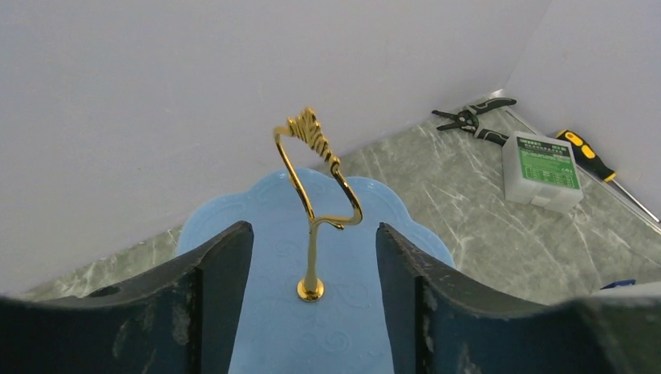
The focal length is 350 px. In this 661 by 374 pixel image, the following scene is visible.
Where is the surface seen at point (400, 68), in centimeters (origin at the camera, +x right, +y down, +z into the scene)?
(9.4, -15.8, 46.3)

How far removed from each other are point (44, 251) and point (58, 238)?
0.069 feet

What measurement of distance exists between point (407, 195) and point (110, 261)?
0.38 m

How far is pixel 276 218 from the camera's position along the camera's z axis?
0.21 m

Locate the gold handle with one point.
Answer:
(313, 164)

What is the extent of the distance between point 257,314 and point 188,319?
0.322 ft

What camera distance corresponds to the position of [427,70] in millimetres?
497

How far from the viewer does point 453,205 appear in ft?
1.57

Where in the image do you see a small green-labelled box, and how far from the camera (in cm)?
(543, 170), 47.2 cm

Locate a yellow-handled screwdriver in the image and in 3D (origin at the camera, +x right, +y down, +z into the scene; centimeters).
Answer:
[590, 156], at (41.4, -4.8, 55.1)

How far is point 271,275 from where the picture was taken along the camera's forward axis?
7.51 inches

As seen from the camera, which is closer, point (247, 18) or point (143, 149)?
point (247, 18)

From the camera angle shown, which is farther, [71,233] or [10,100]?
[71,233]

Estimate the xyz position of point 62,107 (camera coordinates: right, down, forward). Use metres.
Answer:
(-0.216, -0.064, 0.274)

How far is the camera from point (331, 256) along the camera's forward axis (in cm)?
19.9

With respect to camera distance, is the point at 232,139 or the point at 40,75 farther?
the point at 232,139

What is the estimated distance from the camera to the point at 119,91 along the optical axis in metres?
0.29

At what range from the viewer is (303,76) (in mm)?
385

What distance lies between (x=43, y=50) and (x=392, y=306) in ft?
0.95

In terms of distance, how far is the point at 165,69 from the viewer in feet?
0.98
